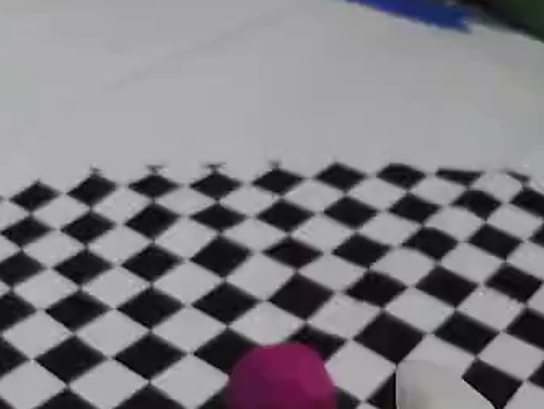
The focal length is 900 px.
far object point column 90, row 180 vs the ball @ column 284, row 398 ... Point column 90, row 180
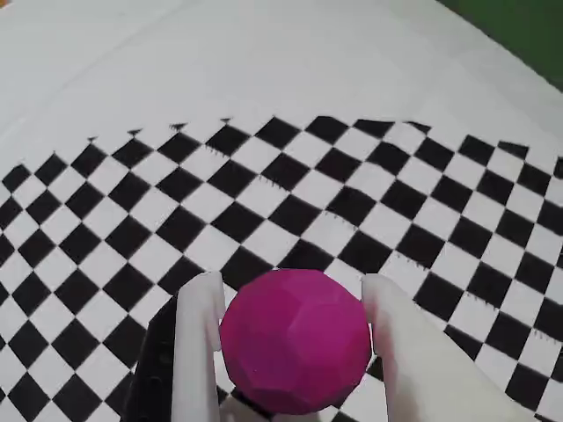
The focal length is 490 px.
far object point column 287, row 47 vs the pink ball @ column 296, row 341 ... Point column 287, row 47
